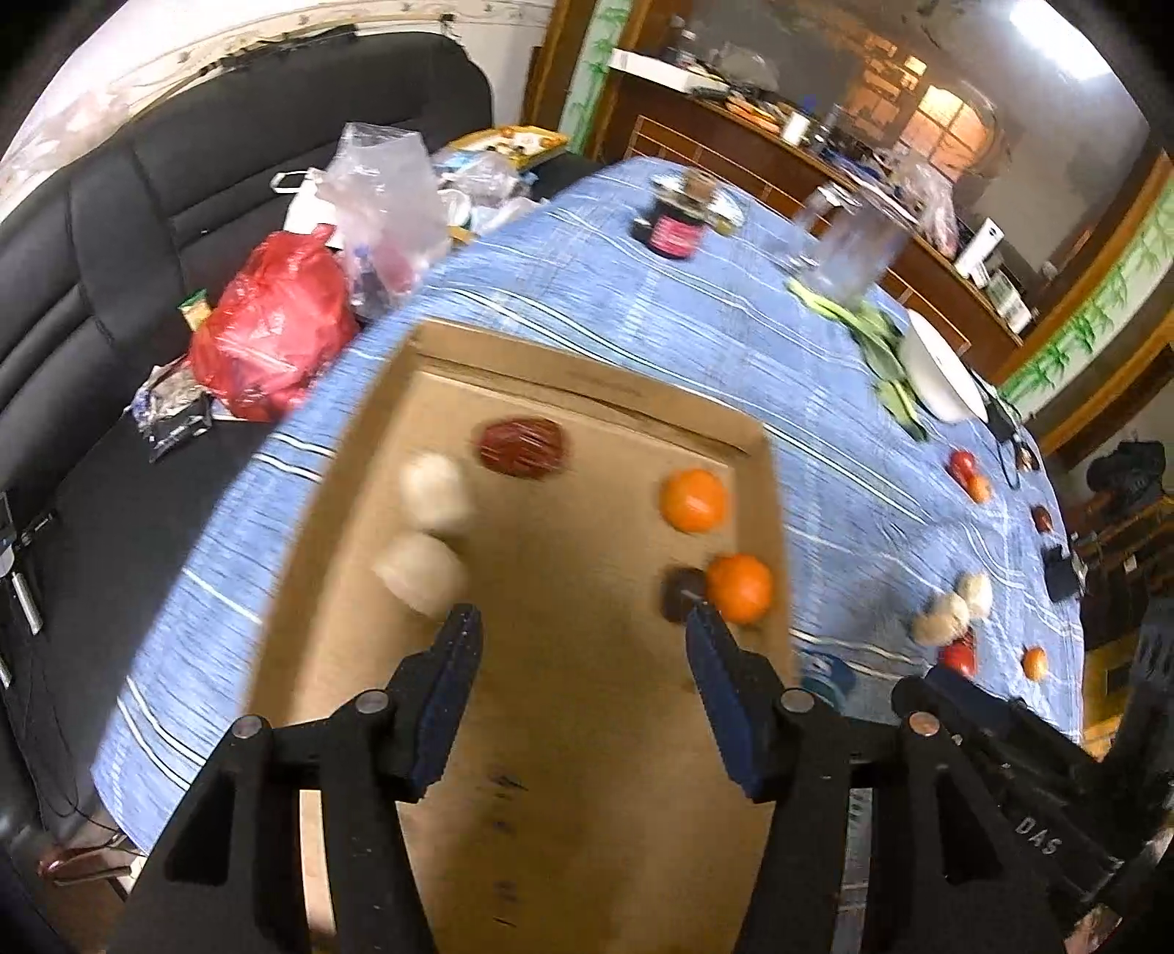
**Question:** Sorting the jar seen at (x=676, y=227) and the small dark fruit seen at (x=678, y=593) by pixel row counted from the top, smallest first, which ends up first in the list: the jar seen at (x=676, y=227) or the small dark fruit seen at (x=678, y=593)?
**Answer:** the jar

**Question:** Pulling the red bag seen at (x=271, y=323) toward the side edge of the photo it's farthest from: right or left?
**Answer:** right

**Question:** Sorting by position in the frame with the lowest in the image listed first, which of the jar seen at (x=676, y=227) or the dark red date seen at (x=523, y=448) comes first?
**Answer:** the dark red date

